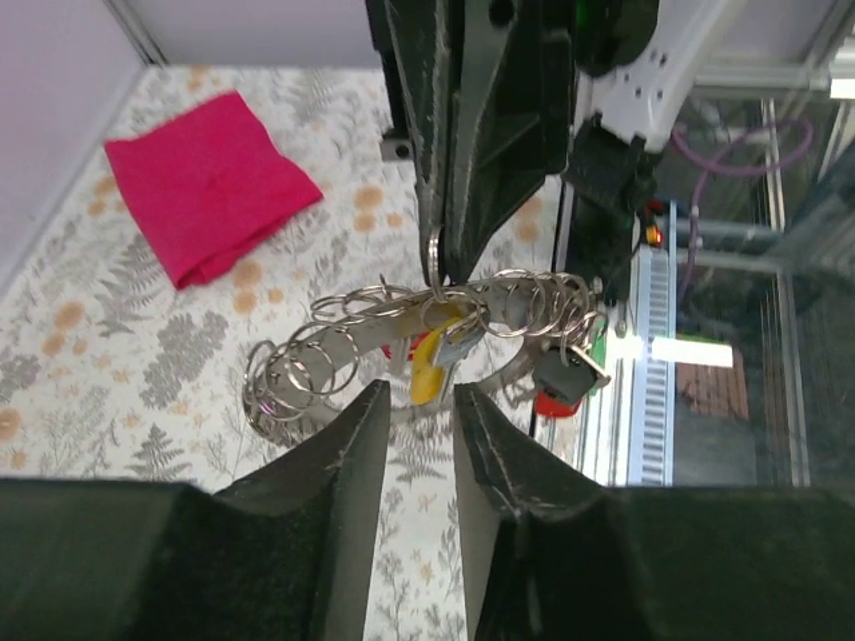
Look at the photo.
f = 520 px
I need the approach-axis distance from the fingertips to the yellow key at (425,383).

1.7cm

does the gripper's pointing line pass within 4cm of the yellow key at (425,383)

yes

